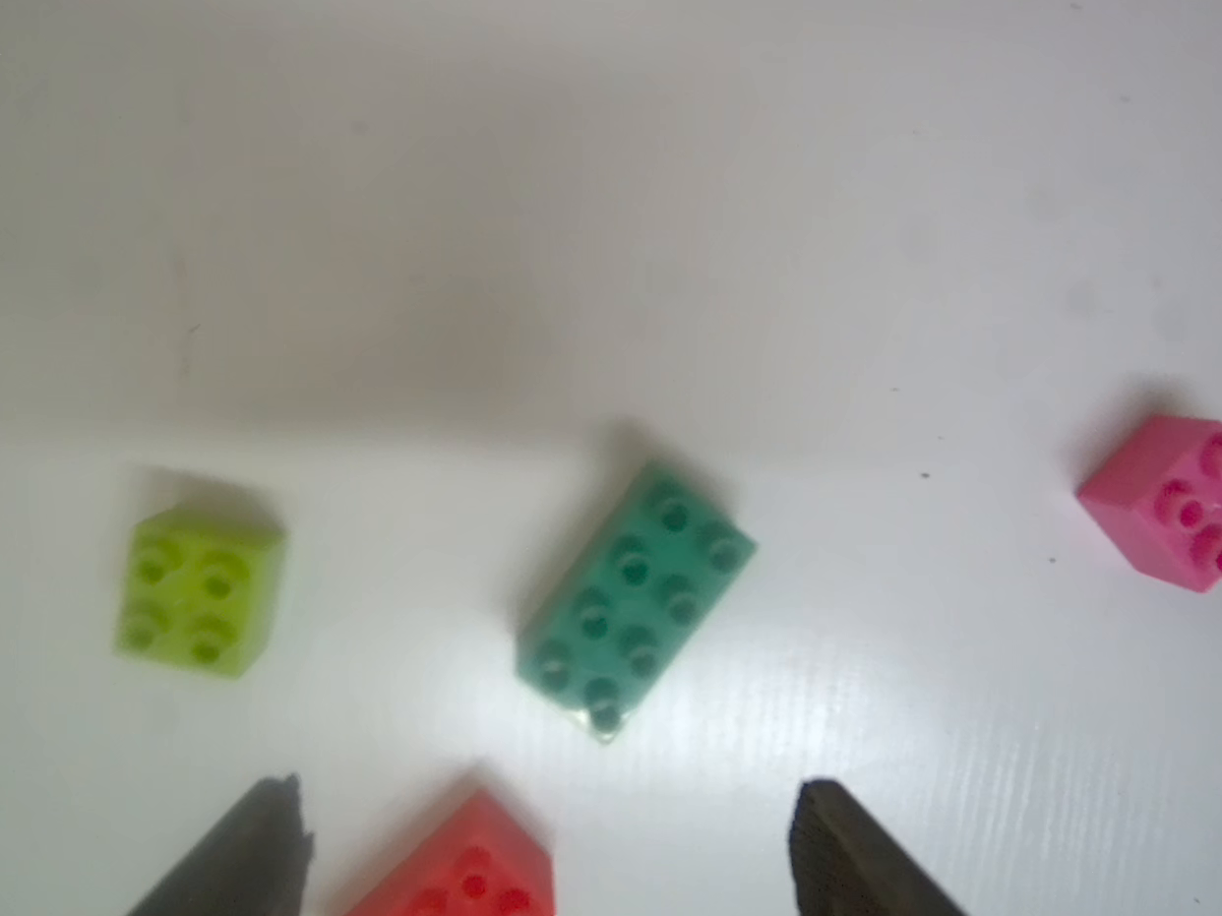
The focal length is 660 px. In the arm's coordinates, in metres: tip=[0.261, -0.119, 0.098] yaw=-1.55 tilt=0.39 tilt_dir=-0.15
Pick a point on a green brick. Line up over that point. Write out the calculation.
Green brick: at (645, 583)
Where the gripper would land: (526, 603)
Gap right in the image ≈ 0.029 m
Gap up in the image ≈ 0.011 m
Image right, in the arm's axes = (cos(yaw), sin(yaw)) = (cos(-1.55), sin(-1.55)) = (0.021, -1.000)
Image up, in the arm's axes = (-sin(yaw), cos(yaw)) = (1.000, 0.021)
Move = gap right × image right + gap up × image up = 0.029 × (0.021, -1.000) + 0.011 × (1.000, 0.021) = (0.012, -0.029) m
Goal = tip + move = (0.261, -0.119) + (0.012, -0.029) = (0.273, -0.148) m
Length of the move = √(0.012² + (-0.029)²) = 0.031 m
Lined up before moving (within 0.02 m)? 0.031 ≥ 0.02, so no
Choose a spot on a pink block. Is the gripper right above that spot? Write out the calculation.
Pink block: at (1184, 502)
Where the gripper would land: (526, 603)
Gap right in the image ≈ 0.169 m
Gap up in the image ≈ 0.029 m
Image right, in the arm's axes = (cos(yaw), sin(yaw)) = (cos(-1.55), sin(-1.55)) = (0.021, -1.000)
Image up, in the arm's axes = (-sin(yaw), cos(yaw)) = (1.000, 0.021)
Move = gap right × image right + gap up × image up = 0.169 × (0.021, -1.000) + 0.029 × (1.000, 0.021) = (0.033, -0.168) m
Goal = tip + move = (0.261, -0.119) + (0.033, -0.168) = (0.294, -0.287) m
Length of the move = √(0.033² + (-0.168)²) = 0.171 m
Lined up (within 0.02 m)? 0.171 ≥ 0.02, so no
